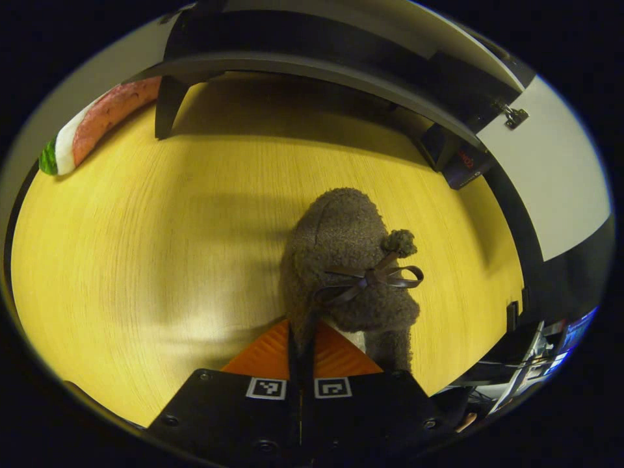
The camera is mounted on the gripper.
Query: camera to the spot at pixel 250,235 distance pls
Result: 17.2 cm.
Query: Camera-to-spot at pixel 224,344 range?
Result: 12.7 cm.
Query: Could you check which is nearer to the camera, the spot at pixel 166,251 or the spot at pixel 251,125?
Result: The spot at pixel 166,251.
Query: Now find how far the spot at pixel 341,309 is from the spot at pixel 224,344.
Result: 9.6 cm.
